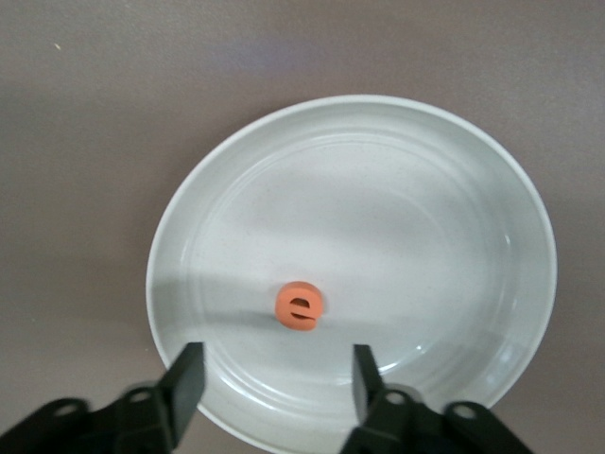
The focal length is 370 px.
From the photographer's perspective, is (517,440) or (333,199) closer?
(517,440)

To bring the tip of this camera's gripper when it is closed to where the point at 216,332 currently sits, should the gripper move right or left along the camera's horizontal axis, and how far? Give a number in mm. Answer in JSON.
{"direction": "left", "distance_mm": 37}

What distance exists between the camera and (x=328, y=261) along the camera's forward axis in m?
0.19

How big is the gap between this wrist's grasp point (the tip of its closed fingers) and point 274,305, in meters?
0.04

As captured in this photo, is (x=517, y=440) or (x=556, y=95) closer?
(x=517, y=440)

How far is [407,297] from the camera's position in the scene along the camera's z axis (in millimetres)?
199

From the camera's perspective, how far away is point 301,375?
0.698 ft

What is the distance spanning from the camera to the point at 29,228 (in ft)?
0.61

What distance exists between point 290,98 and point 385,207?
7.0cm

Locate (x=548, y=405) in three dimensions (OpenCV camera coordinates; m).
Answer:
(0.154, 0.112, 0.229)

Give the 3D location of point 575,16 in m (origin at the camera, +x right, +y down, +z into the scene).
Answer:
(0.121, -0.095, 0.163)

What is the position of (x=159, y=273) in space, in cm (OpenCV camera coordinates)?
(-7.0, 2.2, 17.4)

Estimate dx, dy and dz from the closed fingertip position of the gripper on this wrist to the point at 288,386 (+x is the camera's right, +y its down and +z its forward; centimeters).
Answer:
(0.1, 3.3, 5.0)

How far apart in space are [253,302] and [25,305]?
5.01 inches

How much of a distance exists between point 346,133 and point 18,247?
0.586 ft

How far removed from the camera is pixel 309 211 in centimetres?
18.3

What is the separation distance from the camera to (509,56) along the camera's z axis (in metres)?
0.17

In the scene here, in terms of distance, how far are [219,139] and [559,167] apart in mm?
170

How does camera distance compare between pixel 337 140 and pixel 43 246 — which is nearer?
pixel 337 140

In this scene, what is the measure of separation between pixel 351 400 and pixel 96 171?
0.617 ft

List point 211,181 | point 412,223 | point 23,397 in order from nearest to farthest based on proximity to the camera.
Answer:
1. point 211,181
2. point 412,223
3. point 23,397

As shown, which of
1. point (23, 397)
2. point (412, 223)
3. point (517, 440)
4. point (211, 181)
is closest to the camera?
point (517, 440)

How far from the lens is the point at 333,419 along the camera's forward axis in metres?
0.22

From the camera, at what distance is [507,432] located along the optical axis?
96mm

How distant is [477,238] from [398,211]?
0.04 m

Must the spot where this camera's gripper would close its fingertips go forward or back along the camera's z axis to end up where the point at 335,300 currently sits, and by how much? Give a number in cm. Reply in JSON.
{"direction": "forward", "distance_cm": 3.5}

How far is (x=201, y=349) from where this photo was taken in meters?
0.15
